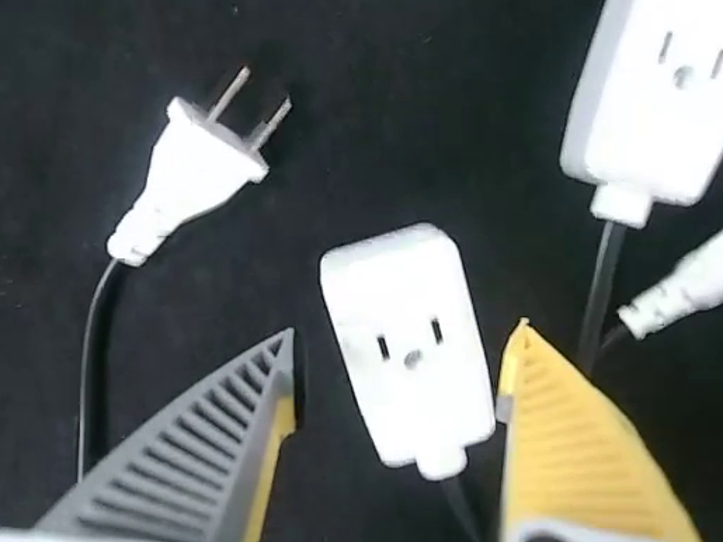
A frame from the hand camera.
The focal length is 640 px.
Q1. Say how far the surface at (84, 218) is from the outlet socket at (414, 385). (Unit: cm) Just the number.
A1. 8.5

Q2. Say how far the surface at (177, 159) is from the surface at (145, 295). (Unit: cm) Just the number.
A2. 3.7

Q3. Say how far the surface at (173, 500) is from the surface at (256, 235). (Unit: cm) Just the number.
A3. 7.7

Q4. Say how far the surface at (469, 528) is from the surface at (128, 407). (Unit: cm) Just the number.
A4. 9.0

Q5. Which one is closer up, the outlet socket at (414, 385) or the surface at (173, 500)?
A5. surface at (173, 500)

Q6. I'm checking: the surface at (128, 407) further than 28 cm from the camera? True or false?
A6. False

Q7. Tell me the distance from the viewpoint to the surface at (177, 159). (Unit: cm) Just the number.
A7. 13.2

